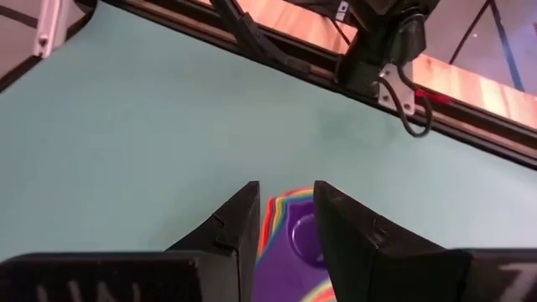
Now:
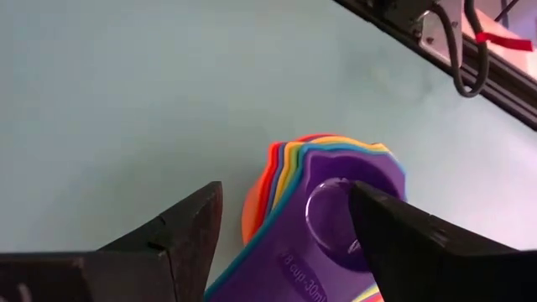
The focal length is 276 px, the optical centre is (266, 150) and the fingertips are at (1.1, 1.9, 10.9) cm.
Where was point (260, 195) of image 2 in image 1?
[264, 231]
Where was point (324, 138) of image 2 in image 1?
[298, 192]
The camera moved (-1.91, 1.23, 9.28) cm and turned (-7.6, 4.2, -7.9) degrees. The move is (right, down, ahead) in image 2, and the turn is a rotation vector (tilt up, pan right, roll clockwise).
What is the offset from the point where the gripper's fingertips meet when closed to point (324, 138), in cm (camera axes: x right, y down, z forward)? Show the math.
Same point in image 1: (298, 192)
Lens distortion: small
With the camera's turn undone = (298, 192) rotated by (7.6, -4.2, 7.9) degrees = (274, 158)
Shift in x = 274 − 324 = -50 px
Pixels from centre = 274 − 266 = 8 px
Depth = (focal length × move right − pixels from centre × move ahead) / shift = (276 × (-1.91) − 8 × 9.28) / (-50) = (-527.16 − 74.24) / (-50) = -601.4 / (-50) = 12.0 cm
Right of the camera = (x − centre x) × depth / focal length = (324 − 266) × 12.0 / 276 = 2.5 cm
Down from the camera = (y − centre y) × depth / focal length = (138 − 150) × 12.0 / 276 = -0.5 cm
From the fingertips = (right, down, depth) − fingertips = (2.5, -0.5, 12.0) − (1.1, 1.9, 10.9) = (1.4, -2.4, 1.1) cm
Between the fingers? no
